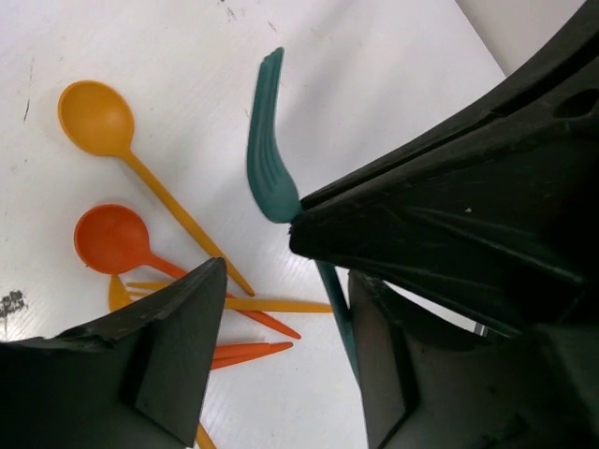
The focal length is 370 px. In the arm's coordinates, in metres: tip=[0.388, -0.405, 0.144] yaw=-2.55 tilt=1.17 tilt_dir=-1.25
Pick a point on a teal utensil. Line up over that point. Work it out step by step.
Teal utensil: pixel (273, 187)
Going straight down, the gripper lands at: (284, 268)
Offset right in the image ≈ -0.027 m
Offset up in the image ≈ 0.018 m
Image right, in the arm's axes = (cos(yaw), sin(yaw)) = (cos(-2.55), sin(-2.55)) = (-0.830, -0.558)
Image up, in the arm's axes = (-sin(yaw), cos(yaw)) = (0.558, -0.830)
Move = offset right · image right + offset up · image up = -0.027 · (-0.830, -0.558) + 0.018 · (0.558, -0.830) = (0.032, 0.000) m
Target = tip + move = (0.388, -0.405) + (0.032, 0.000) = (0.420, -0.405) m
Length of the move = √(0.032² + 0.000²) = 0.032 m
Lined up before the move (within 0.02 m)? 0.032 ≥ 0.02, so no
